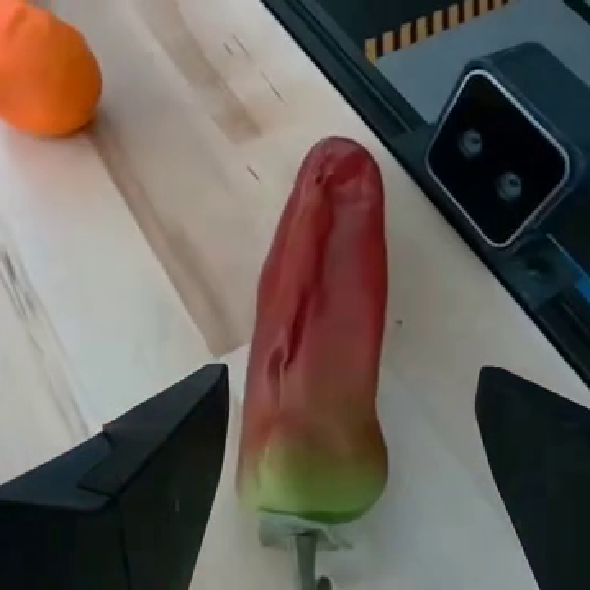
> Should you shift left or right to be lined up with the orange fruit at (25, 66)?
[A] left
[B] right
[A] left
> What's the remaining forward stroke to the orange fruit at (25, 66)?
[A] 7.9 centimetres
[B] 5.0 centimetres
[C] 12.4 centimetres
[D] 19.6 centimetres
[A] 7.9 centimetres
